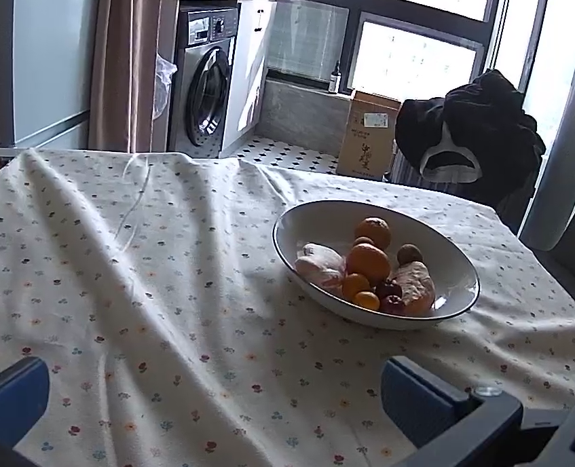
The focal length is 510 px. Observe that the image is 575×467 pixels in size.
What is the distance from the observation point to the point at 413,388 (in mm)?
124

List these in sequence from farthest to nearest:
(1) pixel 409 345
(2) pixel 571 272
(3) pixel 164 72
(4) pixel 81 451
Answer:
(3) pixel 164 72
(2) pixel 571 272
(1) pixel 409 345
(4) pixel 81 451

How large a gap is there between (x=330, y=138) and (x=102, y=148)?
181.2 cm

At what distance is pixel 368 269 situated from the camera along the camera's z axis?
0.457 m

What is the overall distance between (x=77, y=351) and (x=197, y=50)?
5.528ft

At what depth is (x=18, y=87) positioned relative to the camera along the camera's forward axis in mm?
952

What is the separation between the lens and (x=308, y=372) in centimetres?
36.9

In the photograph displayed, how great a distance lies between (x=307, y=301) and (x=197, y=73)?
1641 millimetres

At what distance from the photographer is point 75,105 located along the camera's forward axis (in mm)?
1208

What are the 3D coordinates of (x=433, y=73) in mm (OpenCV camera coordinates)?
(901, -954, 2863)

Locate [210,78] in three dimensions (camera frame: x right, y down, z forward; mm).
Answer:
(-310, -645, 2012)

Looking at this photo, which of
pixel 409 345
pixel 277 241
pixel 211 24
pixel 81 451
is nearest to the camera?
pixel 81 451

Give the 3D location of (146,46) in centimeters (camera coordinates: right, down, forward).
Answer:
(-39.4, -54.2, 134.4)

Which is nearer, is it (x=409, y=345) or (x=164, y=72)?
(x=409, y=345)

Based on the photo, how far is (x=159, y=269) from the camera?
0.442m

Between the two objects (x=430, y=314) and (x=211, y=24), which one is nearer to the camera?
(x=430, y=314)

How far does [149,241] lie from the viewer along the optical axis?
1.572 ft

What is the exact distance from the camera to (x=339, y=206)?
54.8cm

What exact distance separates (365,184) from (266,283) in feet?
1.049

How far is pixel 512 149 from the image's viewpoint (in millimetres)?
1296

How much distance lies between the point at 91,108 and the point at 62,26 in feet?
0.901

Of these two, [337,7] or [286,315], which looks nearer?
[286,315]

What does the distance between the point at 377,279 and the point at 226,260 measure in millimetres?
142
